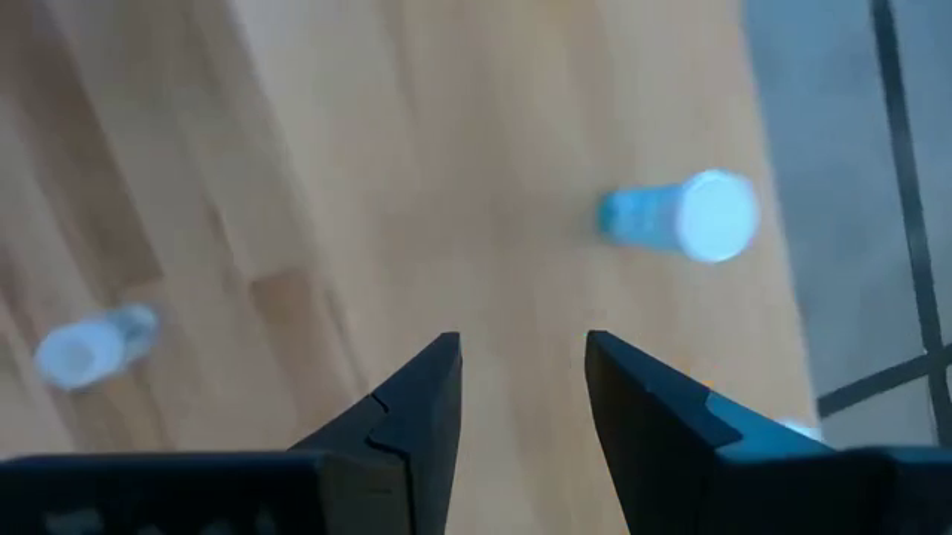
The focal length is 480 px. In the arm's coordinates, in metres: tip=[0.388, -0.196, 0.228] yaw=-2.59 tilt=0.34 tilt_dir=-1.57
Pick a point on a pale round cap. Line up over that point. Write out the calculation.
Pale round cap: pixel (719, 213)
Where the gripper would land: (473, 299)
Gap right in the image ≈ 0.065 m
Gap up in the image ≈ 0.033 m
Image right, in the arm's axes = (cos(yaw), sin(yaw)) = (cos(-2.59), sin(-2.59)) = (-0.852, -0.524)
Image up, in the arm's axes = (-sin(yaw), cos(yaw)) = (0.524, -0.852)
Move = gap right × image right + gap up × image up = 0.065 × (-0.852, -0.524) + 0.033 × (0.524, -0.852) = (-0.038, -0.062) m
New position = tip + move = (0.388, -0.196) + (-0.038, -0.062) = (0.350, -0.258) m
Distance to move = √((-0.038)² + (-0.062)²) = 0.073 m
Lined up before the move (within 0.02 m)? 0.073 ≥ 0.02, so no
